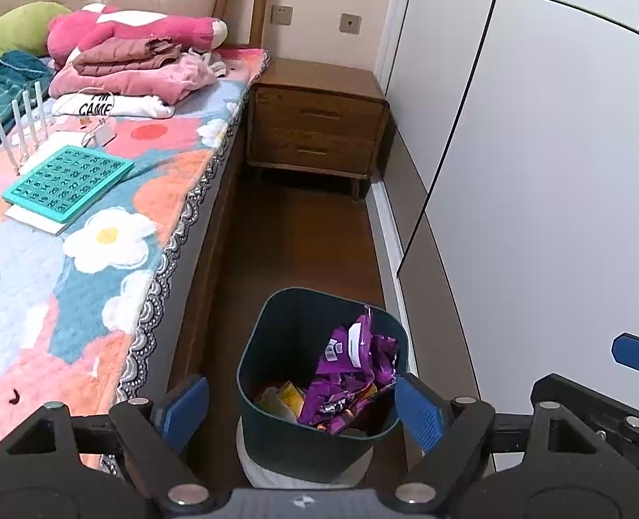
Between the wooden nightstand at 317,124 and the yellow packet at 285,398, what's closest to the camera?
The yellow packet.
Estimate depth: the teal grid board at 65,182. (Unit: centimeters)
61.9 cm.
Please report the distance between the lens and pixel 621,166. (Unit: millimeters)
339 mm.
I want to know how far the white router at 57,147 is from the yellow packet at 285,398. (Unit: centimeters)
74.5 cm.
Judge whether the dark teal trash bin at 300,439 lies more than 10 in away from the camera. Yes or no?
Yes.
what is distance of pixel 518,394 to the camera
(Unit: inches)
19.6 in.
